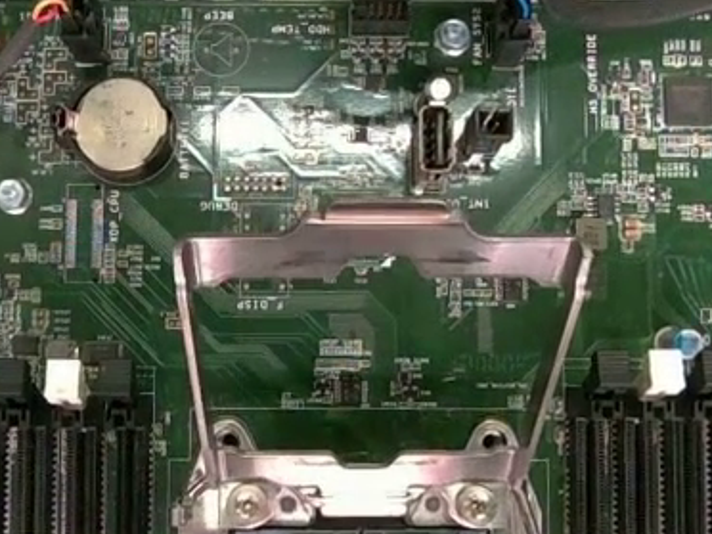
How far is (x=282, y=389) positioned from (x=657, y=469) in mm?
80

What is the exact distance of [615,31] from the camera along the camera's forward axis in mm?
175

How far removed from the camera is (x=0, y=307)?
0.158m

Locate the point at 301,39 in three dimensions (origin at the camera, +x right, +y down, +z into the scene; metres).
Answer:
(-0.012, -0.049, 0.171)

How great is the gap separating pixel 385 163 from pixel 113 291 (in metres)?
0.064

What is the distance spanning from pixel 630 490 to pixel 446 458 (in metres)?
0.040

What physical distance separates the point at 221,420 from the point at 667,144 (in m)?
0.114

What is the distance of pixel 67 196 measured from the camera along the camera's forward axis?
163mm

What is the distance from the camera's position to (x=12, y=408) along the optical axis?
14.2 cm

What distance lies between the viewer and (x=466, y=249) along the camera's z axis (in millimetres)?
160

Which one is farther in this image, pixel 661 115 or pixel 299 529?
pixel 661 115

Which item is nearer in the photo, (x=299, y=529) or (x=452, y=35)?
(x=299, y=529)

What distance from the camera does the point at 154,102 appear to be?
0.528 ft

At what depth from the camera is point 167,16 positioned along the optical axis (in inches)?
6.71

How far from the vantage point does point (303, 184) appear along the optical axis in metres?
0.166

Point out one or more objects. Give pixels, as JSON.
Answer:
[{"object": "cpu cover", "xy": [268, 251]}]

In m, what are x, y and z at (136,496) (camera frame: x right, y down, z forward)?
(-0.045, 0.047, 0.151)

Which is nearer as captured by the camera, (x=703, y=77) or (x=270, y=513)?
(x=270, y=513)
